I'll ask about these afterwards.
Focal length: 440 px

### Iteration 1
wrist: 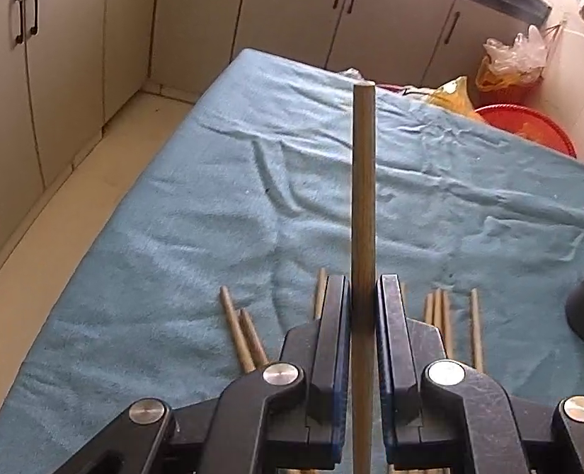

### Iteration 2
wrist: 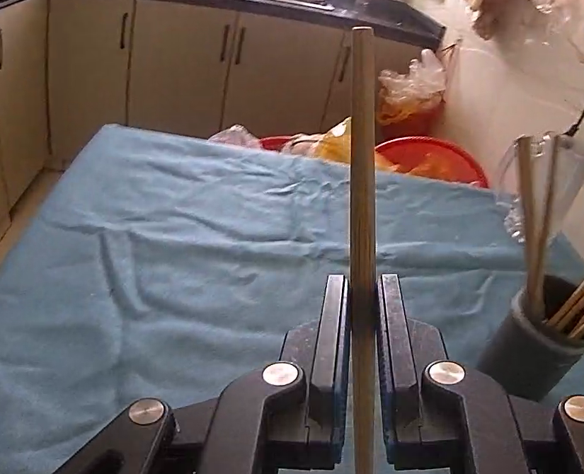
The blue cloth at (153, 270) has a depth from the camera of 0.393 m.
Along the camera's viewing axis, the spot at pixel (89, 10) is 1.257 m out.
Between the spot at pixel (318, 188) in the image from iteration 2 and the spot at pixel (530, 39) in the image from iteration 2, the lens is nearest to the spot at pixel (318, 188) in the image from iteration 2.
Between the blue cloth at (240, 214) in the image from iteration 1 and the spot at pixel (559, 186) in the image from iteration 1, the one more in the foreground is the blue cloth at (240, 214) in the image from iteration 1.
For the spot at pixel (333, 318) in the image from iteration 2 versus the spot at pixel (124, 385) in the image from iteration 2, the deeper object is the spot at pixel (124, 385) in the image from iteration 2.
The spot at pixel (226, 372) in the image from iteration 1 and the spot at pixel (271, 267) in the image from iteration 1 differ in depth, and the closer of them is the spot at pixel (226, 372) in the image from iteration 1.
